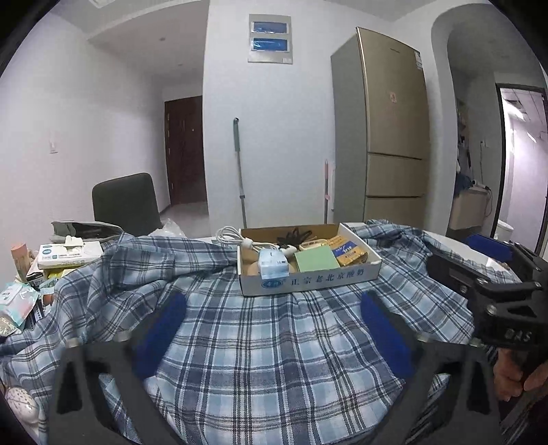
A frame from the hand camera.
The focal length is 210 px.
Input: Report the depth value at pixel (x=427, y=312). Answer in a sentence.
Output: Pixel (x=427, y=312) sits 23.8 cm from the camera.
Input: Is it more than 50 cm from the camera to the dark chair at (x=127, y=202)? Write 1 for yes and 0 for no.
Output: 1
Input: What's the spatial distance between the dark chair at (x=127, y=202) and pixel (x=329, y=222)? Answer in a sentence.
Output: Measured point to point, the dark chair at (x=127, y=202) and pixel (x=329, y=222) are 141.6 cm apart.
Input: Which is closest to the camera between pixel (x=303, y=187) and pixel (x=221, y=401)? Answer in a sentence.
Output: Measured from the camera, the closer of pixel (x=303, y=187) and pixel (x=221, y=401) is pixel (x=221, y=401).
Input: Between pixel (x=303, y=187) and pixel (x=221, y=401), how far is it? Answer in a sentence.
Output: The distance of pixel (x=221, y=401) from pixel (x=303, y=187) is about 148.7 cm.
Input: What's the camera's distance to pixel (x=361, y=366)? Answer in a sentence.
Output: The depth of pixel (x=361, y=366) is 18.2 cm.
Input: Which one is farther, camera-wise: pixel (x=329, y=222) or pixel (x=135, y=146)? Answer in a sentence.
Output: Between pixel (x=135, y=146) and pixel (x=329, y=222), the one that lies farther from the camera is pixel (x=135, y=146).
Input: What's the z-distance of pixel (x=448, y=230) from the camera? Answer in a sentence.
Output: The distance between the lens and pixel (x=448, y=230) is 140.8 cm.
